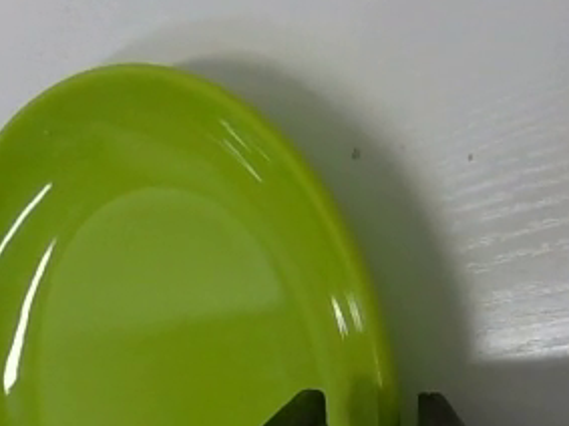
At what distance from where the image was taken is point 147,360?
0.191 metres

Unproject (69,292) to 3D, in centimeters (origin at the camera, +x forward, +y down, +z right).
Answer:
(21.0, 2.1, -5.4)

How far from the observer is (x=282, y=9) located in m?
0.173

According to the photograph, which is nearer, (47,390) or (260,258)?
(260,258)

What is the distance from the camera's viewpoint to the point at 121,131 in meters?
0.189

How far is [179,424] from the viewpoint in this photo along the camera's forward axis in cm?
18.4

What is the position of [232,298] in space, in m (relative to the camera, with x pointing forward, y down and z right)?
(0.173, 0.019, -0.011)

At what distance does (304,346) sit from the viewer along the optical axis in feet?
0.521

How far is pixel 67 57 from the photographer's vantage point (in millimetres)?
220

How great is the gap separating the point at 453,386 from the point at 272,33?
0.084 metres

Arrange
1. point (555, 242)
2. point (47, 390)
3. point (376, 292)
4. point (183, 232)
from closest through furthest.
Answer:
1. point (555, 242)
2. point (376, 292)
3. point (183, 232)
4. point (47, 390)

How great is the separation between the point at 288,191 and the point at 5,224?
95mm

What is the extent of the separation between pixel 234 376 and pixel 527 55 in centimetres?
9.0

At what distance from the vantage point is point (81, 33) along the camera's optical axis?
0.216 meters

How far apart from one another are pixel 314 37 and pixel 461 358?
7.2cm

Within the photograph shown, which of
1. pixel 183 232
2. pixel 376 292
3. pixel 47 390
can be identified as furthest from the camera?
pixel 47 390

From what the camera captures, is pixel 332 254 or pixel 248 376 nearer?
pixel 332 254

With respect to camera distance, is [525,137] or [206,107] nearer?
[525,137]

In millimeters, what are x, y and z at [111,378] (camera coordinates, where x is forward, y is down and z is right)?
(199, 41, -42)

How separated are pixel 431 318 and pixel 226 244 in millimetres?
50

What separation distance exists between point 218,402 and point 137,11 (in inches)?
3.78

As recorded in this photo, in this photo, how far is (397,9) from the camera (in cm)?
15.4

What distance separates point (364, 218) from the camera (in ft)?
0.514
